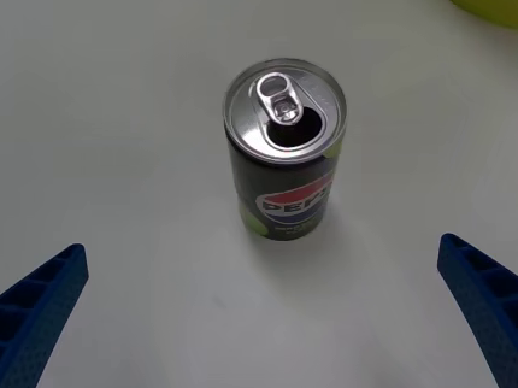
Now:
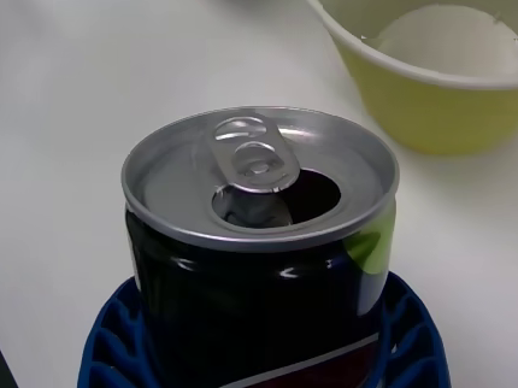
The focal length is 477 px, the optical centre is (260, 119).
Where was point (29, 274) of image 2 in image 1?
out of view
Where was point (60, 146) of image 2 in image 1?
out of view
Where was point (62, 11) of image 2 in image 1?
out of view
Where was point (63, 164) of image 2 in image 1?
out of view
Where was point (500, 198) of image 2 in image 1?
out of view
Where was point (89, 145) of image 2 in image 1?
out of view
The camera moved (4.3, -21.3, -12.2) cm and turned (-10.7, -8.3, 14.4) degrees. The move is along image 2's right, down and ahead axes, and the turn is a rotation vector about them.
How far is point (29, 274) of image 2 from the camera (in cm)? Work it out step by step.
Match in image 1: out of view, so can't triangulate
Depth ≈ 47.5 cm
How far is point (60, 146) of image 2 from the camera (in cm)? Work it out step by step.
Match in image 1: out of view, so can't triangulate
Depth ≈ 52.0 cm
